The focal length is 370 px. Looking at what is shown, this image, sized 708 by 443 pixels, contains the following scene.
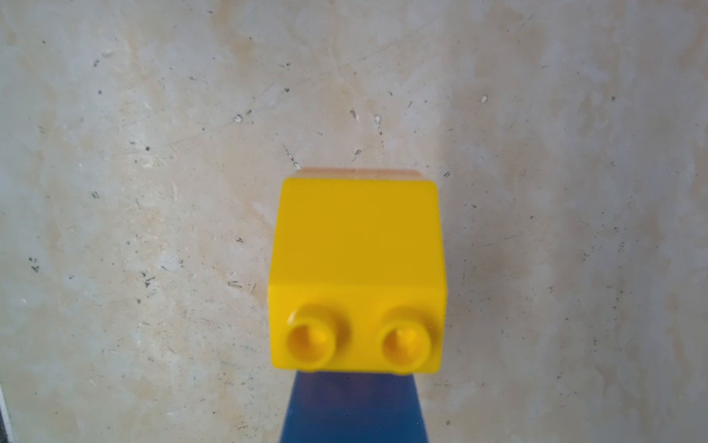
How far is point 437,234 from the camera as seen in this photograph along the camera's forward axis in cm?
7.3

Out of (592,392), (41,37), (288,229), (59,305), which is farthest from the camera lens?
(592,392)

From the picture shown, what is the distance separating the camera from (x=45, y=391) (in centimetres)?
22.9

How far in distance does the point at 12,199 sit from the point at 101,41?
0.321 feet

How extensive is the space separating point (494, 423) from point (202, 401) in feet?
0.660

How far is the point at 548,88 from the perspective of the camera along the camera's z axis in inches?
8.81

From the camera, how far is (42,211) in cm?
21.2

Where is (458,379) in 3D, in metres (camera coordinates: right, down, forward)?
(0.072, 0.101, 0.248)

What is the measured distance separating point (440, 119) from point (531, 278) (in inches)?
4.48

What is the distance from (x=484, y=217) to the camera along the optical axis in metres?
0.233

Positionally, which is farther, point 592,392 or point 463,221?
point 592,392

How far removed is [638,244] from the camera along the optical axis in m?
0.243

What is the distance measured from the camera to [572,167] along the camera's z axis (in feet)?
0.762

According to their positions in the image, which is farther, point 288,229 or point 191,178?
point 191,178

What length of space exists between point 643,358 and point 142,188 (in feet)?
1.139

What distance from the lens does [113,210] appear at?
21.5 centimetres

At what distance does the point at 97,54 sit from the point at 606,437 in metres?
0.403

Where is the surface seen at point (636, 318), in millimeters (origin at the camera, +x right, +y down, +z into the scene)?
(196, 63, 252)

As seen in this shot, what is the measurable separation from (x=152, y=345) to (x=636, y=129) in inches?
12.85

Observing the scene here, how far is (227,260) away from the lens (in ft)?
0.737

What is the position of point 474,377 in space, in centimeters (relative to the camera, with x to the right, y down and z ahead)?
(8.3, 10.1, 24.9)

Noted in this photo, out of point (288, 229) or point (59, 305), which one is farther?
point (59, 305)

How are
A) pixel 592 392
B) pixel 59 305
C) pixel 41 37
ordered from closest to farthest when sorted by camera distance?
pixel 41 37 → pixel 59 305 → pixel 592 392
